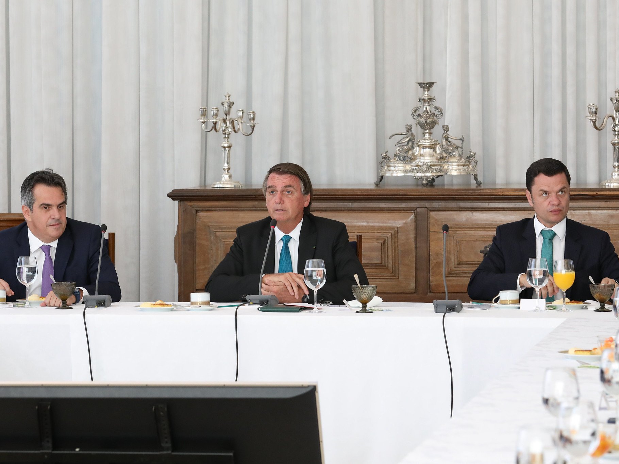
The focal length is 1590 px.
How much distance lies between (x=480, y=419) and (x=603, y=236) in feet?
13.1

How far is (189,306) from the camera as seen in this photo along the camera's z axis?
18.3ft

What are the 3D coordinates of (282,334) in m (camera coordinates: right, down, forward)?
(-0.09, 0.32, 4.97)

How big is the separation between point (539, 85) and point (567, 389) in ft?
27.1

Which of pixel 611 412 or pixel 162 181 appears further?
pixel 162 181

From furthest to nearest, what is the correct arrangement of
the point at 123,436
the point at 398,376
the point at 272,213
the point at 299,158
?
1. the point at 299,158
2. the point at 272,213
3. the point at 398,376
4. the point at 123,436

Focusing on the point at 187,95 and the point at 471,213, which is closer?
the point at 471,213

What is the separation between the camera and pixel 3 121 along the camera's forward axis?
1052 centimetres

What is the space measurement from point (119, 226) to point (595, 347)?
713cm

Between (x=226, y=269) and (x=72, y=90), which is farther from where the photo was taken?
(x=72, y=90)

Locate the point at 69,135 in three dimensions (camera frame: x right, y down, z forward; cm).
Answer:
(-160, -64, 1063)

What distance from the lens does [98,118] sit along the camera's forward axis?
35.5ft

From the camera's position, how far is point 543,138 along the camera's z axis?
1000 cm

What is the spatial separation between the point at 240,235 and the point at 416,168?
8.65 ft

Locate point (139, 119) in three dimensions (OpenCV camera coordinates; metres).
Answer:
(-1.12, -0.75, 10.52)

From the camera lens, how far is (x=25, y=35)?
34.9 feet

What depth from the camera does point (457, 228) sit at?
27.1ft

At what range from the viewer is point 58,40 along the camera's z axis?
10647mm

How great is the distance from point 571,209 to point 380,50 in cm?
261

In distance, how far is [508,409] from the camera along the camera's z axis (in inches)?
100

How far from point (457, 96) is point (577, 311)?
4921mm

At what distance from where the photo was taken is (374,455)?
15.5ft

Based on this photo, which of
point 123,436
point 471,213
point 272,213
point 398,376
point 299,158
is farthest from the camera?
point 299,158
